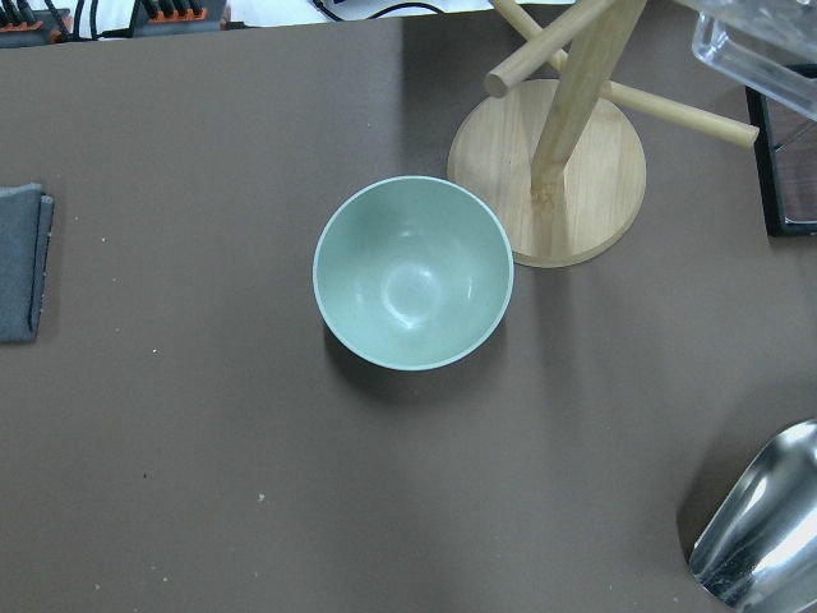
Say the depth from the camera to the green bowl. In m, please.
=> 0.441 metres.
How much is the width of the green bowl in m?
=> 0.133 metres.
